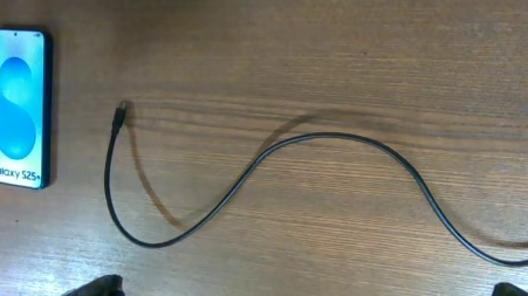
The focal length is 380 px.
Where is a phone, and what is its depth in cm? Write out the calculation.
Location: (20, 48)
Endpoints: (19, 29), (19, 185)
Apparent size = 185 - 29 = 156 px
Real size ≈ 15.7 cm
Distance from the camera = focal length × real size / apparent size = 380 × 15.7 / 156 = 38.2 cm
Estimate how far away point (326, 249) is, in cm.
32.7
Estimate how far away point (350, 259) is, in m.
0.323
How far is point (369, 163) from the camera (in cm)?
31.4
